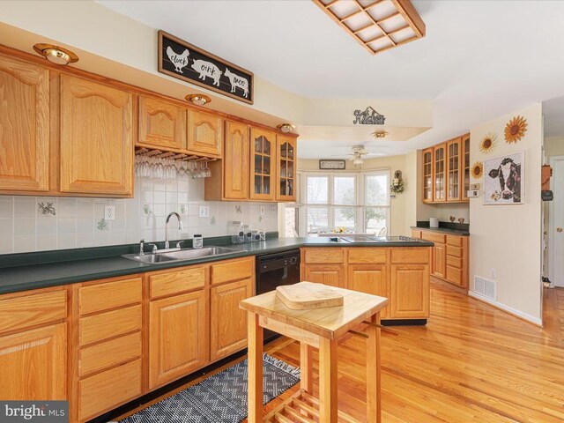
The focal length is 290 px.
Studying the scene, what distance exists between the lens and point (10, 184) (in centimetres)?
162

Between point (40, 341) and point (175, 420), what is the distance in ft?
2.85

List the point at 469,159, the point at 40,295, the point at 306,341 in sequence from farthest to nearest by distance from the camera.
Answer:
the point at 469,159 > the point at 40,295 > the point at 306,341

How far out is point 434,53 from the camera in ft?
7.33

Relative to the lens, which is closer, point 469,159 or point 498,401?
point 498,401

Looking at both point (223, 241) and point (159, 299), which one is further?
point (223, 241)

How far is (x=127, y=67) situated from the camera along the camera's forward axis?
1.85 metres

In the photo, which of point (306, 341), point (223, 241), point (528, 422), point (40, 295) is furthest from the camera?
point (223, 241)

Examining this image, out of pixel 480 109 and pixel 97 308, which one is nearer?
pixel 97 308

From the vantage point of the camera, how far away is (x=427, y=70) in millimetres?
2518

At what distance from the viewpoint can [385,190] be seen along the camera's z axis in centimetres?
633

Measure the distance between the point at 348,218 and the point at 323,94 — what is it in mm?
3946

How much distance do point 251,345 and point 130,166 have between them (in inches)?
59.4

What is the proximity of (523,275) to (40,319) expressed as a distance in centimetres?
447

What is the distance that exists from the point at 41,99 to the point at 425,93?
3.19 m

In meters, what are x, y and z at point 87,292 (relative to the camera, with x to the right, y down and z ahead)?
(-1.07, 0.44, 1.62)

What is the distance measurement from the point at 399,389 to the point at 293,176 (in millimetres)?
2360

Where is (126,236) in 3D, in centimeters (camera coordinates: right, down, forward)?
(-125, 20, 236)

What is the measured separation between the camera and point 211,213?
3.00m

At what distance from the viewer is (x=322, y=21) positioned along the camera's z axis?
6.20ft

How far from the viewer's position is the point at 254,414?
1400 mm

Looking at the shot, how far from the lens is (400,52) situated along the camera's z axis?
2240 millimetres

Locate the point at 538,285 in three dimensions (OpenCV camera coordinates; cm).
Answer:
(281, 82, 323)
